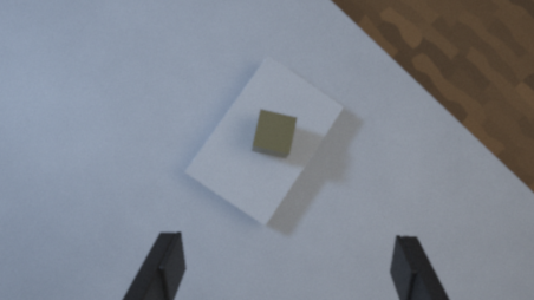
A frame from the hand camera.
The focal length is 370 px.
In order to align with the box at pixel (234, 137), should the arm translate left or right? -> Left.
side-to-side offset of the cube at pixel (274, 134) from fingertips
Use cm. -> Left 1.4 cm.
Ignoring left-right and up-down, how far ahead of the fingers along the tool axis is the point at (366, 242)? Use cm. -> About 17.9 cm.
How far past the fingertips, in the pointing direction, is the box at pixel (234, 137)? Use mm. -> About 193 mm.
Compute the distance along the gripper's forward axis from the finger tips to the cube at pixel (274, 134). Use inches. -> About 6.6 in.
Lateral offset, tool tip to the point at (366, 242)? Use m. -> Right 0.081 m.
